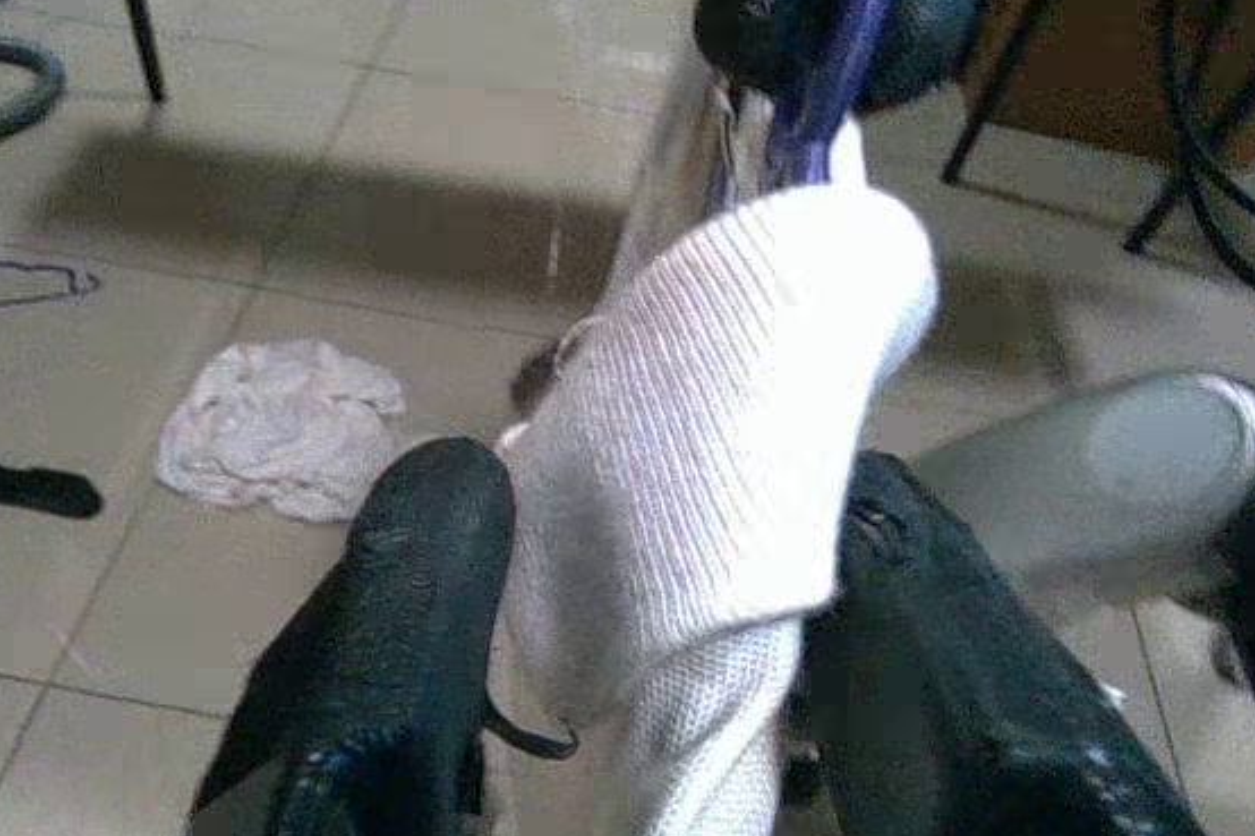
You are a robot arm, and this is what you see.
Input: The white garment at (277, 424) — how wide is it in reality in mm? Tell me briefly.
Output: Something like 234 millimetres.
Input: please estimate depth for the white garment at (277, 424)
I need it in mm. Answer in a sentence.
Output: I'd estimate 977 millimetres.
